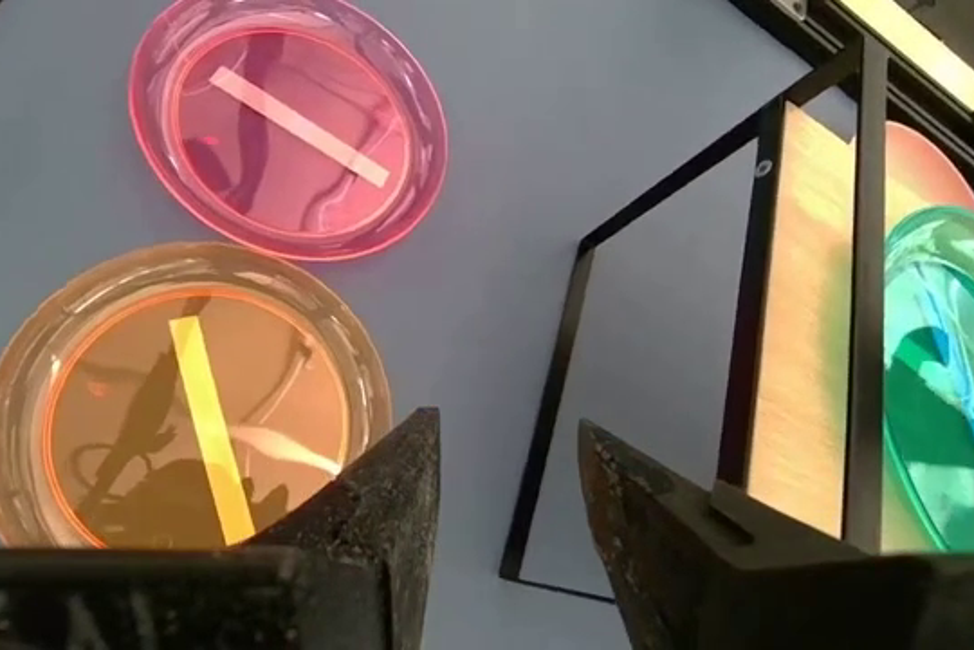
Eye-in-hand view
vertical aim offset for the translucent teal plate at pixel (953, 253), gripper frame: 0.003 m up
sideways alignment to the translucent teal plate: 0.191 m right
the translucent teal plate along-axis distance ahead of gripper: 0.130 m
